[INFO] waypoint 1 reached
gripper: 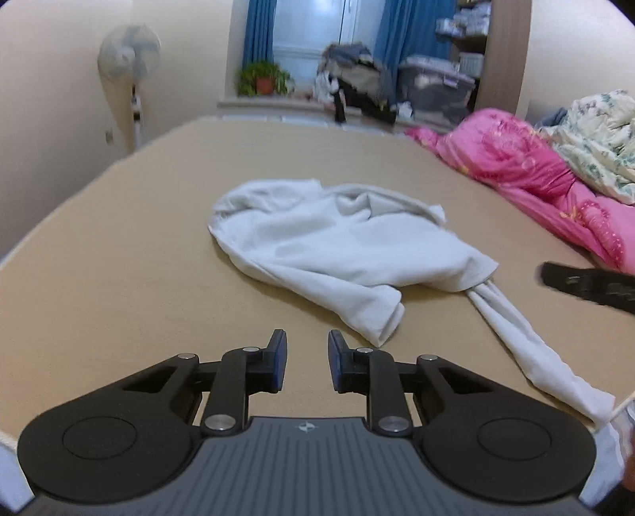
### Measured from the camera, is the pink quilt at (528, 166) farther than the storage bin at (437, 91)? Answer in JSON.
{"value": false}

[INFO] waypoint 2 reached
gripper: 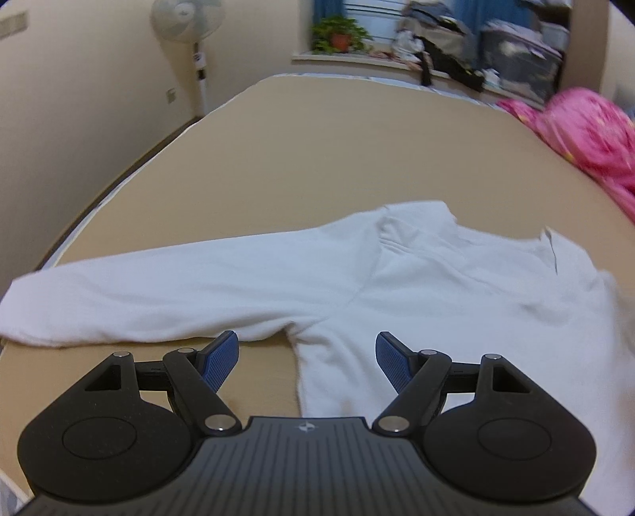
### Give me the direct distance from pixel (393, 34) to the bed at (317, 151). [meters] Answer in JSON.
{"value_m": 2.12}

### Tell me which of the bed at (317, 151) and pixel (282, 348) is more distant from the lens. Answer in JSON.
{"value": "bed at (317, 151)"}

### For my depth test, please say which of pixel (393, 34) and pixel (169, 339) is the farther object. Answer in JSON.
{"value": "pixel (393, 34)"}

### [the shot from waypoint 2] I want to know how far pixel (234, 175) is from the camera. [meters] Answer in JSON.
{"value_m": 0.44}

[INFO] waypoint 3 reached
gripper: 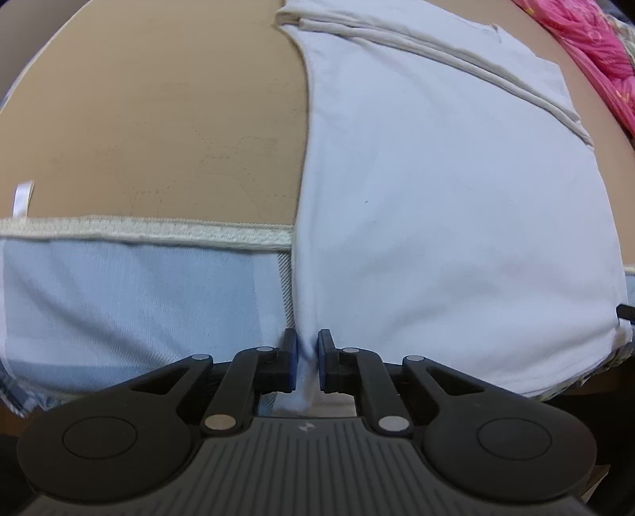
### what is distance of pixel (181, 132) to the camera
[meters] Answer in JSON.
{"value_m": 0.21}

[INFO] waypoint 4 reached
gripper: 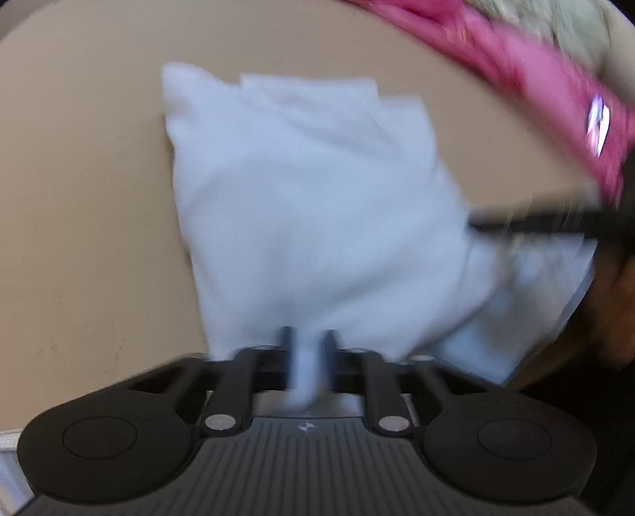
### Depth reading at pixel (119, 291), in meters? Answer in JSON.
{"value_m": 0.16}

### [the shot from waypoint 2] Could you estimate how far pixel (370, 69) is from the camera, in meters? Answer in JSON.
{"value_m": 1.61}

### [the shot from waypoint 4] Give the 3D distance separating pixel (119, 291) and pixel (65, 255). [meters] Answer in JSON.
{"value_m": 0.06}

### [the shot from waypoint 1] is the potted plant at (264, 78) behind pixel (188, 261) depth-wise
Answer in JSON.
{"value": true}

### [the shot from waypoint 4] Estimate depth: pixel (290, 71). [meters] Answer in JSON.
{"value_m": 0.33}

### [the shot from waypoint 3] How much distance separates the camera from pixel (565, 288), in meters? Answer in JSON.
{"value_m": 0.21}

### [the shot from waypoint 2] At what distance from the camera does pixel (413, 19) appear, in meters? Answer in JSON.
{"value_m": 1.46}

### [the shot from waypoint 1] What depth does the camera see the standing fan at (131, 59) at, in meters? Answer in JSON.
{"value_m": 1.29}

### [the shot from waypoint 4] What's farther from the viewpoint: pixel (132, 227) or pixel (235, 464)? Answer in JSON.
{"value": "pixel (132, 227)"}

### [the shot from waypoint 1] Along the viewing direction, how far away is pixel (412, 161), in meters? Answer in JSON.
{"value_m": 1.27}

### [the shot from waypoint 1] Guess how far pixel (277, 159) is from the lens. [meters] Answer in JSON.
{"value_m": 1.03}

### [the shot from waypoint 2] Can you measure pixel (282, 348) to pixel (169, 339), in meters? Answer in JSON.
{"value_m": 0.10}

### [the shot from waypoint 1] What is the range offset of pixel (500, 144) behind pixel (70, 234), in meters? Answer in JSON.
{"value_m": 0.53}

